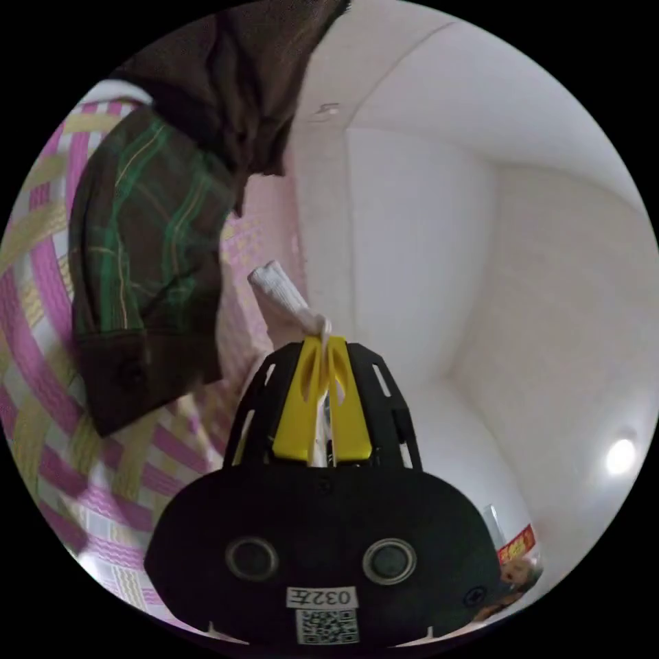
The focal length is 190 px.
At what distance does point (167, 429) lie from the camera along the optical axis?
4.57 inches

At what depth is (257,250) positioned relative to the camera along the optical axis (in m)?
0.499
